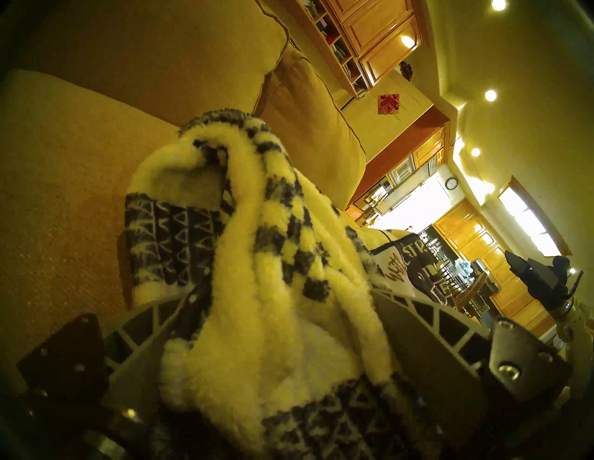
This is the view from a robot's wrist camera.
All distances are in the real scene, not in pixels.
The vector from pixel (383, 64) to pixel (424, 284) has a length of 2632mm.
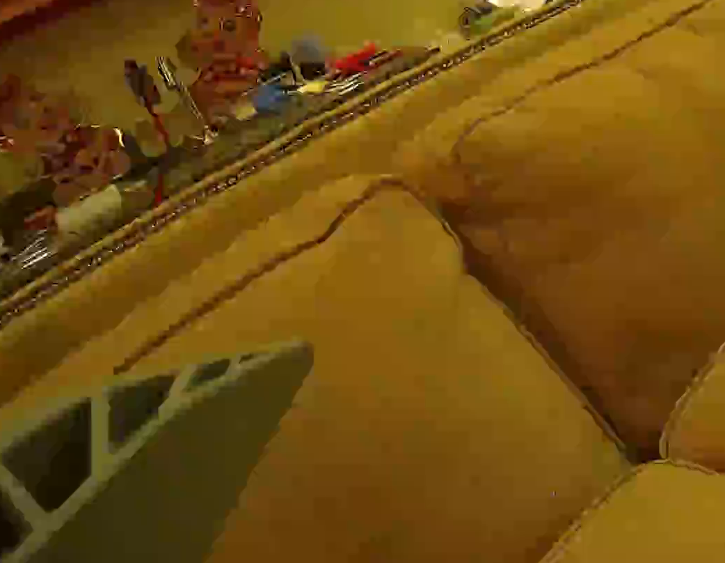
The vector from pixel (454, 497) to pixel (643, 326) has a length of 223mm.
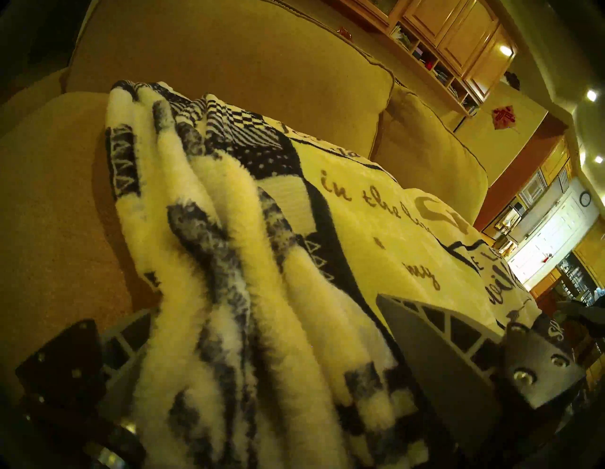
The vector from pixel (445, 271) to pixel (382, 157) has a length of 431mm.
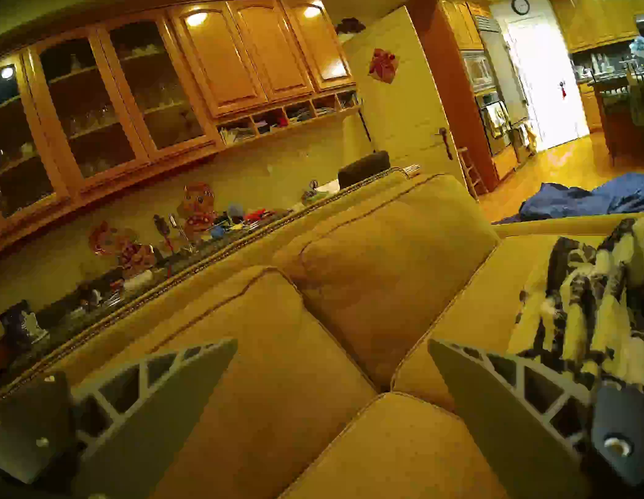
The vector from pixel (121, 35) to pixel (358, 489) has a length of 2263mm.
